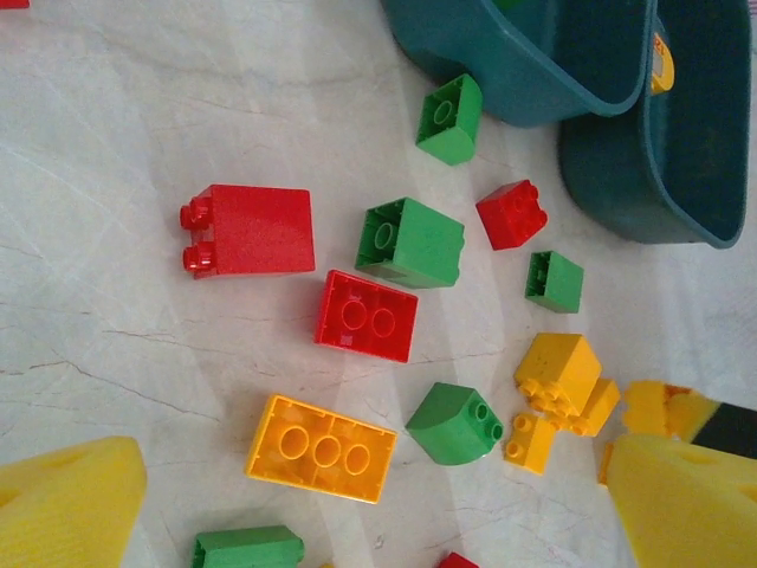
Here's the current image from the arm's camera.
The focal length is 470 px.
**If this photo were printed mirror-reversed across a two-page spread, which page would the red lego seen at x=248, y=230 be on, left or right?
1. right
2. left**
1. right

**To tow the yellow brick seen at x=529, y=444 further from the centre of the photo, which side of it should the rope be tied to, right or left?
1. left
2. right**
2. right

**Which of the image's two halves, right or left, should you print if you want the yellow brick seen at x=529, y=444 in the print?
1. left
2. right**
2. right

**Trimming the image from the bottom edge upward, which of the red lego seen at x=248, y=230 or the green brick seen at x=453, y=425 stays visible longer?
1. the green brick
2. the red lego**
2. the red lego

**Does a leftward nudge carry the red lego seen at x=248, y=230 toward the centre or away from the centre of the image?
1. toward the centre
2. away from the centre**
2. away from the centre

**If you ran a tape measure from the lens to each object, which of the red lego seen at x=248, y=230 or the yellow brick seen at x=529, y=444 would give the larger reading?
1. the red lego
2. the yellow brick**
2. the yellow brick

